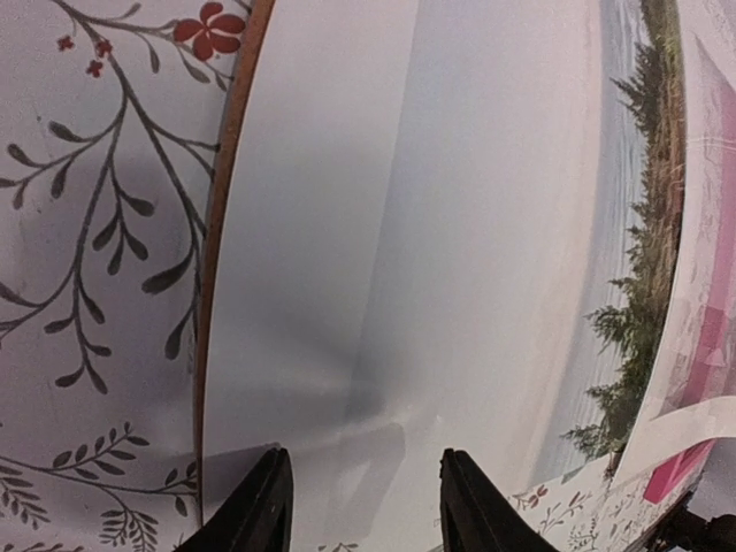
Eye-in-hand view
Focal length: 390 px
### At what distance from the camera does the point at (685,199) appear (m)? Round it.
The point at (685,199) sits about 0.19 m away.

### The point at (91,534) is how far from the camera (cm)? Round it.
The depth is 7 cm.

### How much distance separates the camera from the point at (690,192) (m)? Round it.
About 0.20 m from the camera.

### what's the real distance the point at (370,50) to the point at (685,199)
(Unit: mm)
About 235 mm, straight-line.

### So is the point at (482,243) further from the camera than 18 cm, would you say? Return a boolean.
false

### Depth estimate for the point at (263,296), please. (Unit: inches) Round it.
Estimated at 3 in.

